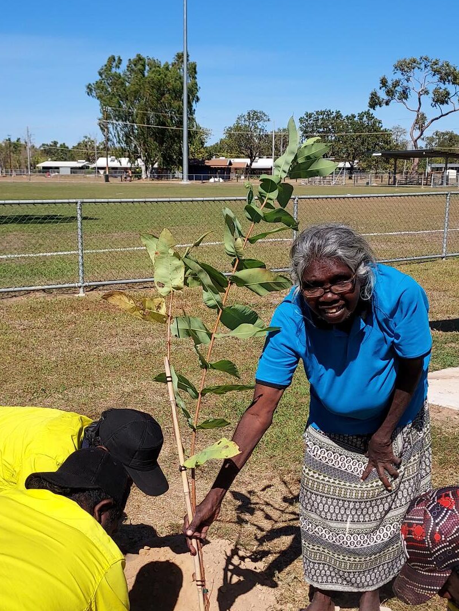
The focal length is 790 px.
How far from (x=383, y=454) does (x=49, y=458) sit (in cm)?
122

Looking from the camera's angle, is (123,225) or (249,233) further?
(123,225)

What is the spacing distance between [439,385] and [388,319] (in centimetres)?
439

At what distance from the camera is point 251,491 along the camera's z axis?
4.72 metres

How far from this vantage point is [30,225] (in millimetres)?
19088

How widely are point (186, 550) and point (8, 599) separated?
7.31ft

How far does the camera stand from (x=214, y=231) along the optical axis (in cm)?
228

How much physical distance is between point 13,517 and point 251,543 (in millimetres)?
2206

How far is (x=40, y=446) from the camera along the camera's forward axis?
2841mm

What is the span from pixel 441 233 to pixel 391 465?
56.8 ft

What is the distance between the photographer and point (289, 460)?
17.0ft

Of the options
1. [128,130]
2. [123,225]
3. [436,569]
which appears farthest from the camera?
[128,130]

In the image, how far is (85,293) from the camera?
1073cm

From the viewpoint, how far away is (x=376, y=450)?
292 cm

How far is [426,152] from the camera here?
64.7m

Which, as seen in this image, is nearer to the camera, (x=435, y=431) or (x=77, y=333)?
(x=435, y=431)

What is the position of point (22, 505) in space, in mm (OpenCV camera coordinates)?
(-593, 574, 2234)

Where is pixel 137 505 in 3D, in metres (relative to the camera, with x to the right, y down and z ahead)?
(-0.53, 1.16, 4.53)

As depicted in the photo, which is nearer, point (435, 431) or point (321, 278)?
point (321, 278)

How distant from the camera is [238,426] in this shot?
286cm

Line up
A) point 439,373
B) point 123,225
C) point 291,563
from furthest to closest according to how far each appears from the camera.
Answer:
point 123,225
point 439,373
point 291,563

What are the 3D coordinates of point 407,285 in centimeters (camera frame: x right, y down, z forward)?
(61, -7, 273)

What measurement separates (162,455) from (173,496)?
0.62 m
